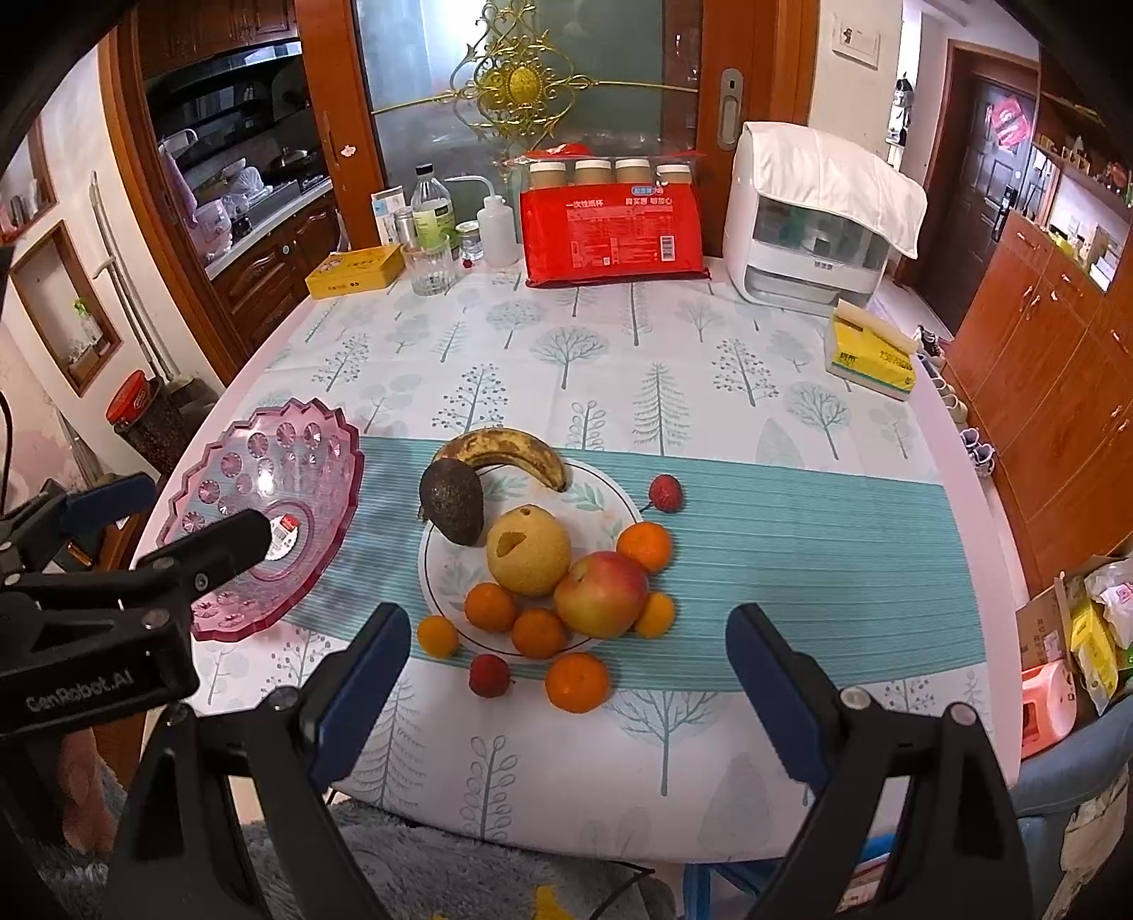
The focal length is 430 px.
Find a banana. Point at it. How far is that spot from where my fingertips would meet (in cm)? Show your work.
Where the fingertips would meet: at (571, 606), depth ≈ 12.9 cm
Banana: at (481, 449), depth ≈ 41.4 cm
Ahead = object depth - fingertip depth = 41.4 - 12.9 = 28.5 cm
Right of the fingertips ≈ -8.5 cm
Down from the fingertips ≈ -7.4 cm
Straight-line distance = √(ahead² + right² + down²) = √(28.5² + (-8.5)² + (-7.4)²) = 30.6 cm
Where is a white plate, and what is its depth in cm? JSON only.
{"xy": [592, 509], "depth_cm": 40.2}
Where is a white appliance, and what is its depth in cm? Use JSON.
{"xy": [816, 212], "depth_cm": 45.1}
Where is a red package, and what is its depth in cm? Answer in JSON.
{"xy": [611, 231], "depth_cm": 56.8}
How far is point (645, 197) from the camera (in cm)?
54.0
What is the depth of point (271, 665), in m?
0.311
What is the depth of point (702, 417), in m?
0.464
